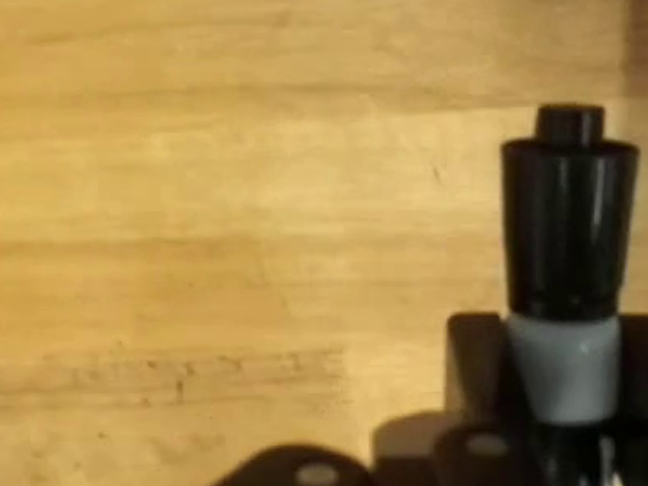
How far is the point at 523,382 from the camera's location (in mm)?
155

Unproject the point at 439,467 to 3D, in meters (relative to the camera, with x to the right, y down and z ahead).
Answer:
(0.012, 0.023, 0.124)

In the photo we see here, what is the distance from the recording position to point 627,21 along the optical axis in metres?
0.305

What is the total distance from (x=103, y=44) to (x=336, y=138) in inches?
2.81

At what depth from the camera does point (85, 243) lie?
375 mm

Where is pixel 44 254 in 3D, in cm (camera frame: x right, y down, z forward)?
(-8.9, 0.4, 38.1)

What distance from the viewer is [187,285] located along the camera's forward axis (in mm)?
376

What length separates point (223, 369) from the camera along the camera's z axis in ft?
1.281

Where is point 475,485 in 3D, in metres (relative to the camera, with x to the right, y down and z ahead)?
(0.015, 0.024, 0.120)

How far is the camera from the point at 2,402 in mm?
418

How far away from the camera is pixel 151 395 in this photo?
0.403 meters

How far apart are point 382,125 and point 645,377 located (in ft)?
0.624

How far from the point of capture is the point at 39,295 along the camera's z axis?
39.0cm

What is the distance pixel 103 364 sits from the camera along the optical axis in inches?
15.75

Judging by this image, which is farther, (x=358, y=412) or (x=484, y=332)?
(x=358, y=412)

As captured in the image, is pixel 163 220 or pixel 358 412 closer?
pixel 163 220

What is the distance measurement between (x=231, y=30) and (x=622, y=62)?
0.106m

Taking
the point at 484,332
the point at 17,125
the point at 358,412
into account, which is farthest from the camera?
the point at 358,412

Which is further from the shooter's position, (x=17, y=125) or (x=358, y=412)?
(x=358, y=412)

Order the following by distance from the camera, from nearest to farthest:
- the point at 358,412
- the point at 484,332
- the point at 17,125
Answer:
the point at 484,332, the point at 17,125, the point at 358,412

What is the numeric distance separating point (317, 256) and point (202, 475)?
4.10 inches

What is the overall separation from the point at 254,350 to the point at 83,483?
0.311 feet

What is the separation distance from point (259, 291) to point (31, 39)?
10.2cm
